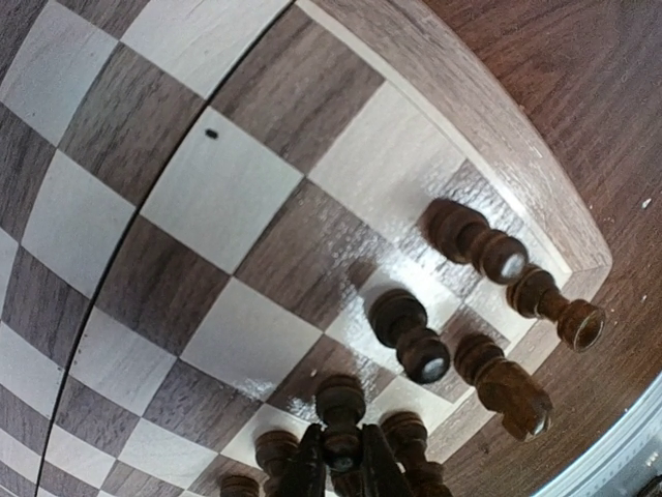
### Check if pixel (x=530, y=17) is closer to camera than pixel (x=555, y=483). True or false?
True.

### Is pixel (x=115, y=244) nearer to the point the photo was taken from than pixel (x=532, y=65)? True or false?
True.

### What's the 3D distance pixel (x=319, y=433) to pixel (x=115, y=244)?
0.073 m.

### Find the distance between pixel (x=319, y=433) and the camera.
0.086 m.

### Report the depth value at pixel (x=217, y=119).
0.072 m.

### I'd like the distance from the camera to pixel (x=295, y=127).
0.076 m.

